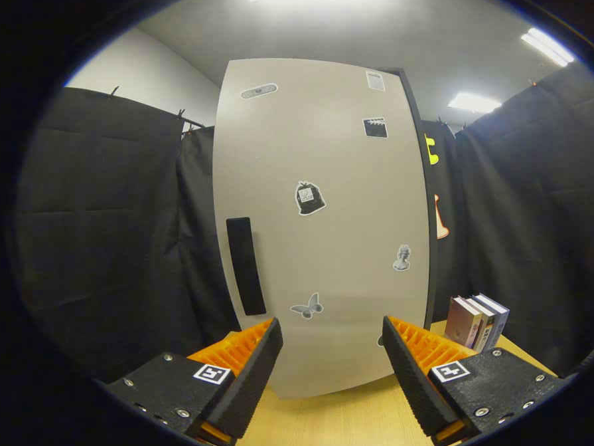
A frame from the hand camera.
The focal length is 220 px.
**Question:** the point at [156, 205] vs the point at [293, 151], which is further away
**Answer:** point at [156, 205]

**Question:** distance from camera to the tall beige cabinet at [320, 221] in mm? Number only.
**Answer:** 294

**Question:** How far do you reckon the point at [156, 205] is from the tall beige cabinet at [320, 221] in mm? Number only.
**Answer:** 983

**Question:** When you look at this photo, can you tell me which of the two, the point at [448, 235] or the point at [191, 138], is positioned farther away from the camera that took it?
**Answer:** point at [191, 138]

